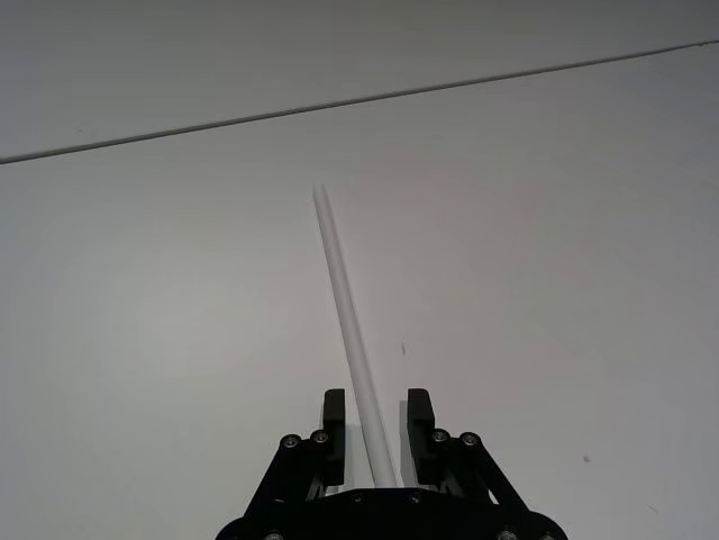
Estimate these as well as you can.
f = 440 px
Report the depth value at the point at (129, 271). About 21 centimetres
Report the depth value at the point at (58, 414). About 17 centimetres
Report the depth value at the point at (161, 351). About 19 centimetres
Report the depth value at the point at (640, 447). About 17 centimetres
Report the depth value at the point at (49, 309). About 20 centimetres
Report the depth value at the point at (647, 447). About 17 centimetres
